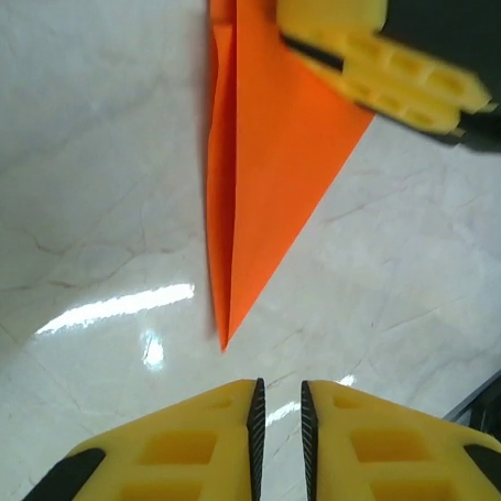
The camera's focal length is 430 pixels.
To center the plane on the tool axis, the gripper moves 0.01 m left and 0.03 m up.
